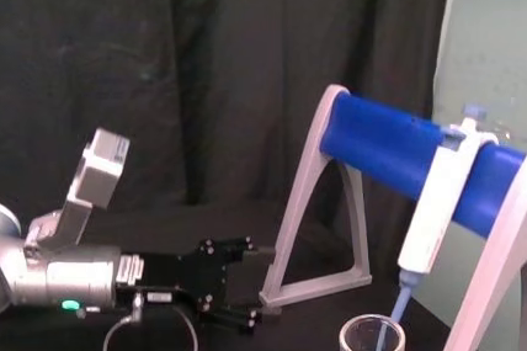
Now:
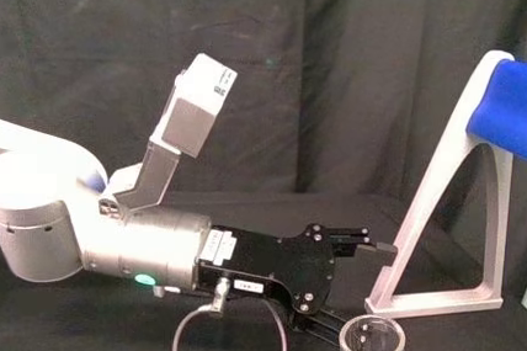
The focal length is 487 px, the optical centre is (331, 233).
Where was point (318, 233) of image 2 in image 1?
[210, 246]
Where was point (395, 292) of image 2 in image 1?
[283, 283]
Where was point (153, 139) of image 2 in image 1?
[68, 198]
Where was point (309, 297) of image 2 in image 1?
[209, 298]
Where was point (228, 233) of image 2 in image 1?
[136, 256]
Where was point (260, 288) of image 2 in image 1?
[169, 297]
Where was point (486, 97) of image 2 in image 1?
[330, 124]
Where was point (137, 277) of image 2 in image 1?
[63, 304]
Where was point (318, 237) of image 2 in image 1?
[210, 249]
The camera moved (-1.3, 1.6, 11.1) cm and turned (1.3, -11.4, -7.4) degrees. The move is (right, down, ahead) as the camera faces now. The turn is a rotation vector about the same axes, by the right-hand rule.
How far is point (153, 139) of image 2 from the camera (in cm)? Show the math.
Match in image 1: (68, 198)
Lens distortion: small
Corrected for the turn = (68, 198) rotated by (-1.3, 11.4, 7.4) degrees = (188, 187)
Disparity in y = 187 - 139 = 48 px
Pixels from centre = 187 - 233 = -46 px
Depth = (focal length * move down - pixels from centre * move ahead) / disparity = (487 * 1.6 - (-46) * 11.1) / 48 = (779.2 - (-510.6)) / 48 = 1289.8 / 48 = 26.9 cm
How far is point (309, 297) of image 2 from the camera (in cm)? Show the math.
Match in image 1: (209, 298)
Lens distortion: small
Corrected for the turn = (209, 298) rotated by (-1.3, 11.4, 7.4) degrees = (300, 297)
Disparity in x = 300 - 309 = -9 px, too small to triangulate
Estimated depth ≈ 34.0 cm
